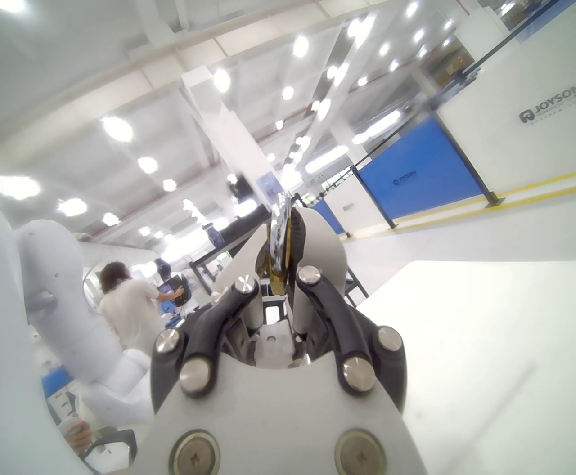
> Need depth of the point at column 328, row 126 from the camera. Give it in m. Answer in a sentence.
The depth is 5.91 metres.
> Need depth of the point at column 447, row 23 from the camera. Give it in m. Answer in a sentence.
The depth is 4.35 metres.
> Need depth of the point at column 195, row 57 from the camera. Give it in m. Answer in a sentence.
The depth is 3.09 metres.
> Need depth of the point at column 304, row 133 from the camera. Give it in m. Answer in a sentence.
The depth is 6.12 metres.
> Need depth of the point at column 432, row 43 from the camera. Give it in m. Answer in a sentence.
The depth is 4.86 metres.
> Need depth of the point at column 242, row 25 from the camera. Give it in m. Answer in a sentence.
The depth is 3.27 metres.
> How far away does the point at column 507, row 50 sit from the point where this was shot? Give it in m. Tell me briefly.
Depth: 1.30 metres.
